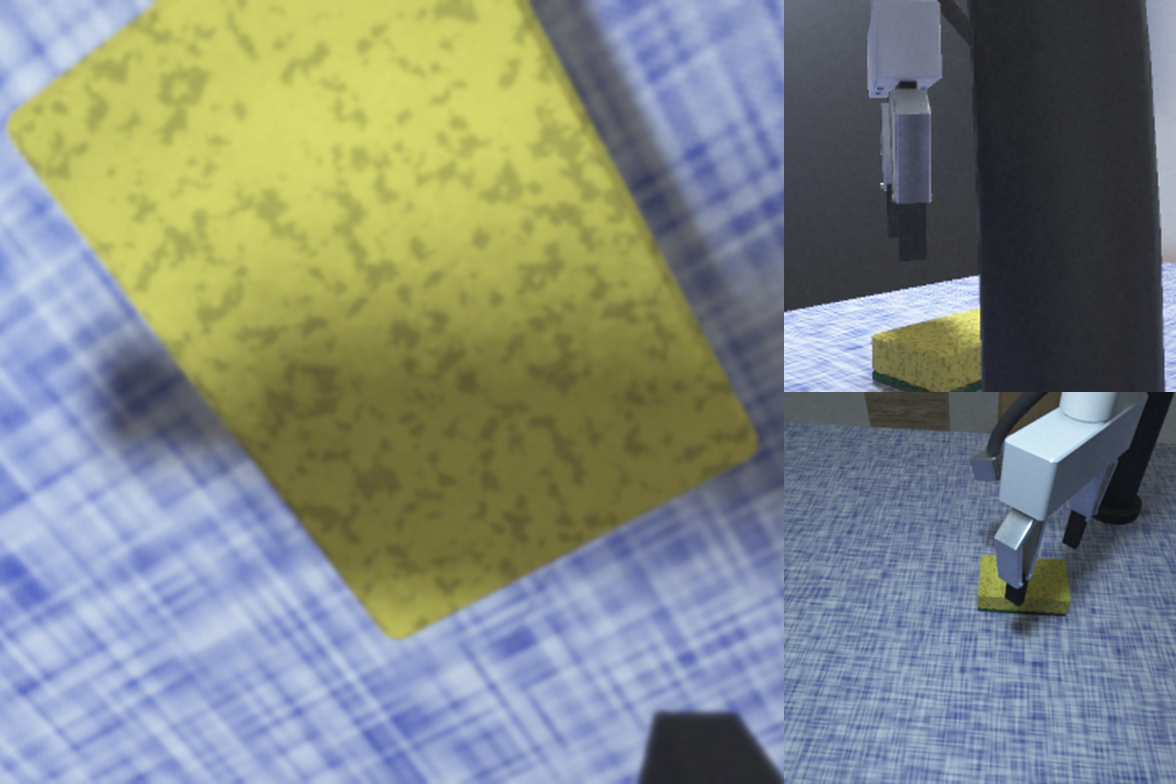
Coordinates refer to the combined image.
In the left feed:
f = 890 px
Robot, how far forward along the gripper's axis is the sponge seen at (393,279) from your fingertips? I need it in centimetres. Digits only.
5.8
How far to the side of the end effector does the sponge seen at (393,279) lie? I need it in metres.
right: 0.028
